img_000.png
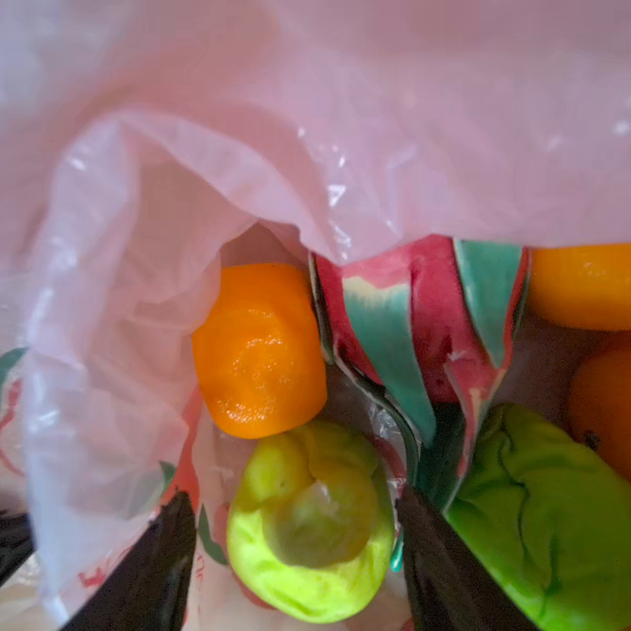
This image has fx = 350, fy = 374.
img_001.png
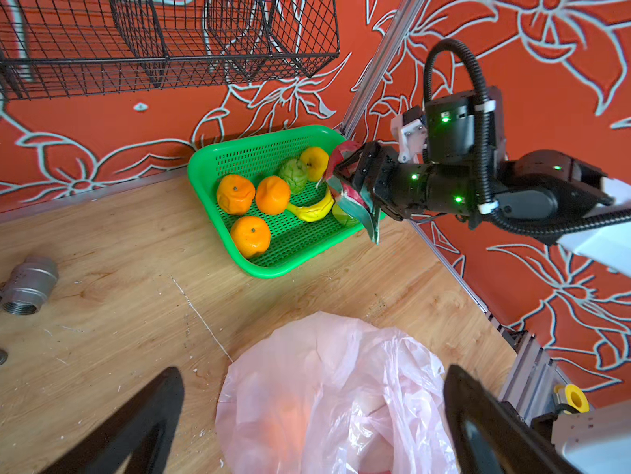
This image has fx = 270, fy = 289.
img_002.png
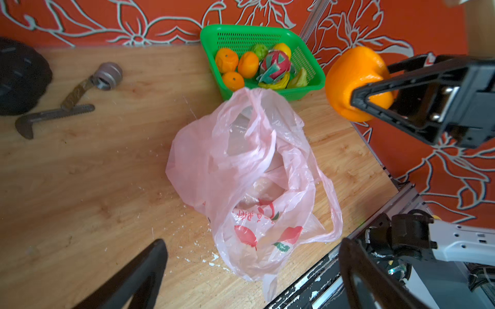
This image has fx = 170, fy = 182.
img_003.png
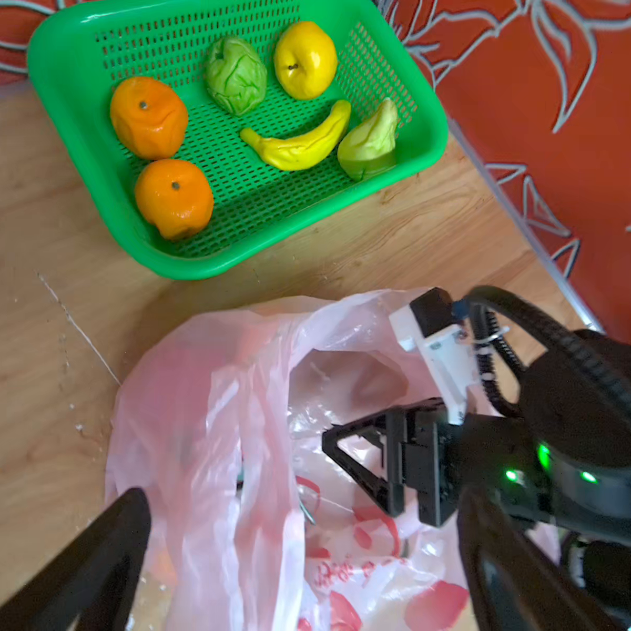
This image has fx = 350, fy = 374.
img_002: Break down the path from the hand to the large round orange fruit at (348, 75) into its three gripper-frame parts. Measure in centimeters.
That's 10 centimeters to the right, 7 centimeters up and 13 centimeters forward.
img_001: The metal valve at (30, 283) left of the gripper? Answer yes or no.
yes
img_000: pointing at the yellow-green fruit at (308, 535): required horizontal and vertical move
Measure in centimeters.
0 centimeters to the right and 4 centimeters down to line up with the yellow-green fruit at (308, 535).
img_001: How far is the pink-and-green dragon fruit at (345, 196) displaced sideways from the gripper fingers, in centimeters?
Just about 6 centimeters to the right.
